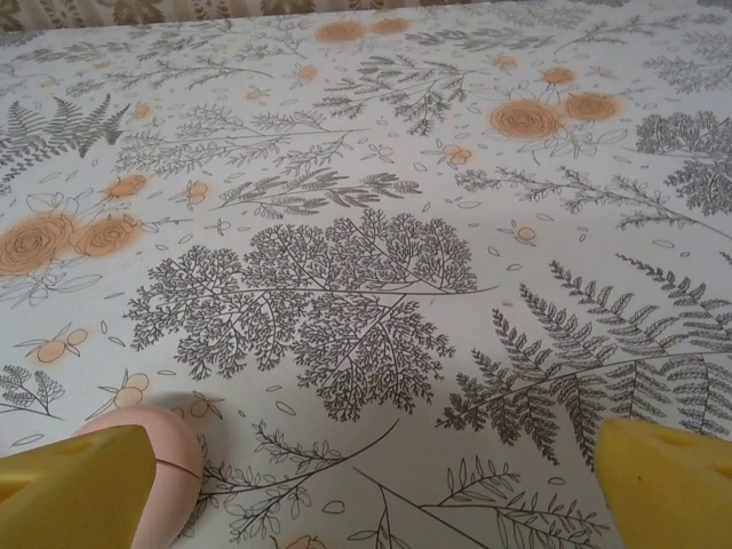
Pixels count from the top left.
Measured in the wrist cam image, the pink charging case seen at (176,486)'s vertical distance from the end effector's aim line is 4 cm down.
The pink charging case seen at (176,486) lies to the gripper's left.
